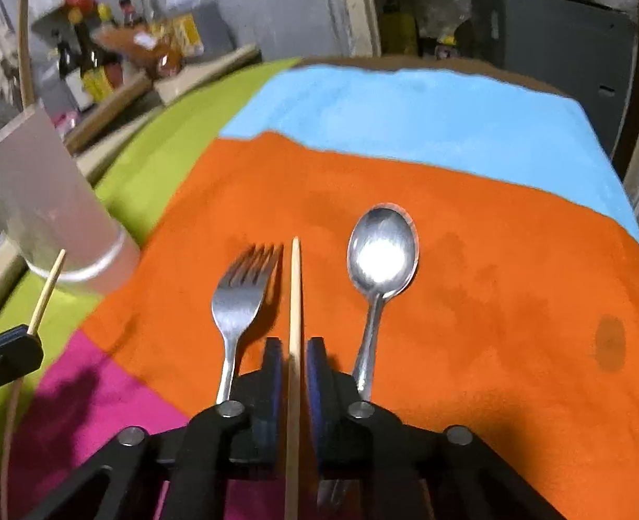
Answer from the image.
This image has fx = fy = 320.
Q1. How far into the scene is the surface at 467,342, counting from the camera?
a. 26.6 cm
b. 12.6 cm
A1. b

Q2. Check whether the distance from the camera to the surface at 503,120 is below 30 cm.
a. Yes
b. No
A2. a

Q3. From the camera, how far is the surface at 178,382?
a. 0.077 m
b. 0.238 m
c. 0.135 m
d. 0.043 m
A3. c

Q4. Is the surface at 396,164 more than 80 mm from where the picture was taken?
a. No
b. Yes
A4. b

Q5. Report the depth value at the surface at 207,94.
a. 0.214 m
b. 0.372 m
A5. b

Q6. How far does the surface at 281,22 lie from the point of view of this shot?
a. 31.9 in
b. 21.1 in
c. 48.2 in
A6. b

